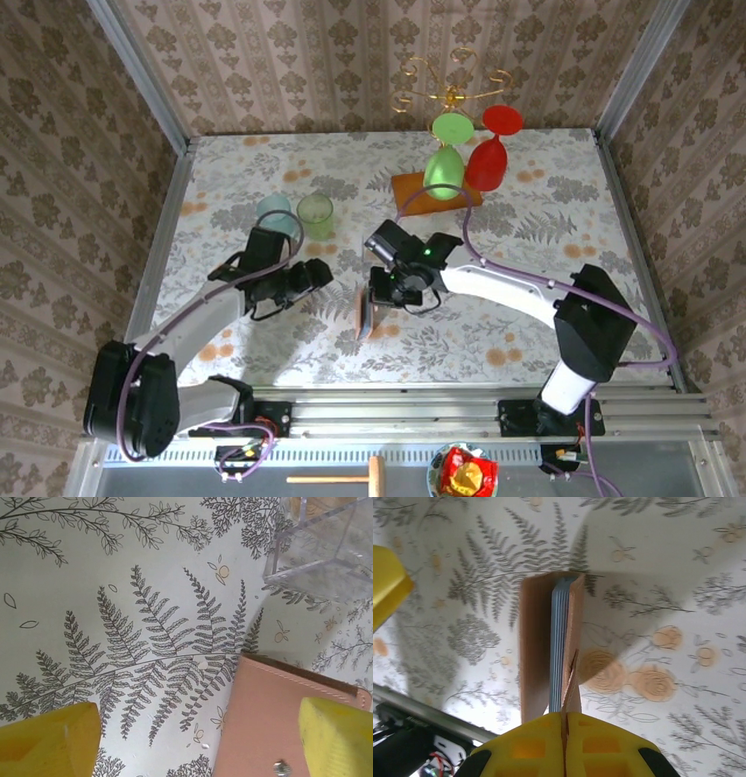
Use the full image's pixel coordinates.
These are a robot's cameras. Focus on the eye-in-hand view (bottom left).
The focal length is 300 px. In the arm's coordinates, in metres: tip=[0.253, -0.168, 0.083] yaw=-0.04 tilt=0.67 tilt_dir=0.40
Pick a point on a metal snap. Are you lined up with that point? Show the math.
Metal snap: pixel (280, 770)
Spot straight below the gripper: (118, 654)
Offset right in the image ≈ 0.067 m
Offset up in the image ≈ -0.065 m
Image right, in the arm's axes = (cos(yaw), sin(yaw)) = (cos(-0.04), sin(-0.04)) = (0.999, -0.040)
Image up, in the arm's axes = (-sin(yaw), cos(yaw)) = (0.040, 0.999)
Move = offset right · image right + offset up · image up = 0.067 · (0.999, -0.040) + (-0.065) · (0.040, 0.999) = (0.064, -0.068) m
Goal = tip + move = (0.253, -0.168) + (0.064, -0.068) = (0.317, -0.236) m
Distance to move = √(0.064² + (-0.068)²) = 0.093 m
Lined up (within 0.02 m)? 0.093 ≥ 0.02, so no
